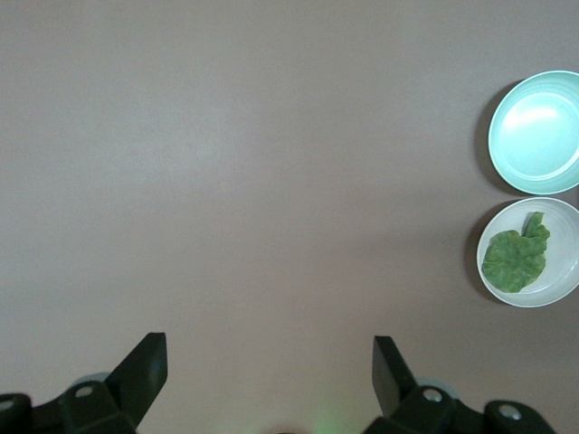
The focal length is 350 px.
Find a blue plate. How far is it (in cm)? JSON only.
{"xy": [534, 131], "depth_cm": 58.6}
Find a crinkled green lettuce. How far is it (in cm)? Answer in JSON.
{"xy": [513, 262], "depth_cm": 62.2}
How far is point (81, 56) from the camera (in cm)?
59.0
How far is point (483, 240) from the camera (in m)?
0.611
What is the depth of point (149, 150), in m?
0.614
